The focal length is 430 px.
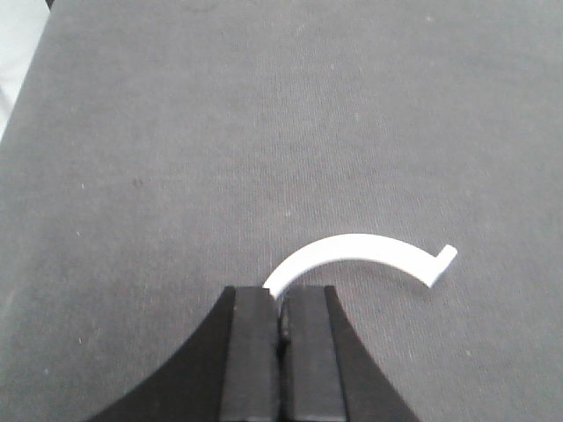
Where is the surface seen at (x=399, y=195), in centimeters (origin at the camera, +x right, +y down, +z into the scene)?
(10.7, 0.1, 36.0)

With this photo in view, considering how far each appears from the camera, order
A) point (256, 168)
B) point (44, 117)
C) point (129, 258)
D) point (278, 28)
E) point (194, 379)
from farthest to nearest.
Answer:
1. point (278, 28)
2. point (44, 117)
3. point (256, 168)
4. point (129, 258)
5. point (194, 379)

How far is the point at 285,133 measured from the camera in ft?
1.29

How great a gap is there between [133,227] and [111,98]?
0.474 feet

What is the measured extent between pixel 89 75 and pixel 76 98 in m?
0.03

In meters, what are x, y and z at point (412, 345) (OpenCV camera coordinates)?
(0.095, 0.102, 0.294)

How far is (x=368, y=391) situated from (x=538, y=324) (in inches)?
11.55

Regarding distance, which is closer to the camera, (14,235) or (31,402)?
(31,402)

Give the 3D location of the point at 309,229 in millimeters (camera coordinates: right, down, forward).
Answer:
(30, 28, 340)

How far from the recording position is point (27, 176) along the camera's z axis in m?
0.37

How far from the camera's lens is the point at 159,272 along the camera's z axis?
31.9 cm

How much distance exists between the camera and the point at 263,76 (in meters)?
0.43

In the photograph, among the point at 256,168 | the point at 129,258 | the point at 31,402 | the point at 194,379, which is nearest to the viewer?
the point at 194,379

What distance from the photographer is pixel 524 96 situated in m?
0.43

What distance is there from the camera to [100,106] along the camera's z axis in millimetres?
405

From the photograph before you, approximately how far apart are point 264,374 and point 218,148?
317 mm

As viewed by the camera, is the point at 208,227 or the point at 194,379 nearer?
the point at 194,379

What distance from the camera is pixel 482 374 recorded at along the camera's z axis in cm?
28.4

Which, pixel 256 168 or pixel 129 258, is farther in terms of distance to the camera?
pixel 256 168

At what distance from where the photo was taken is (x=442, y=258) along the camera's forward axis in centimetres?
30.8

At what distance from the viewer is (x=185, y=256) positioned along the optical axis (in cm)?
32.5

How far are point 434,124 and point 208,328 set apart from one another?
1.202 ft

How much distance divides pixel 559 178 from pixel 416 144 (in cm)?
12.3
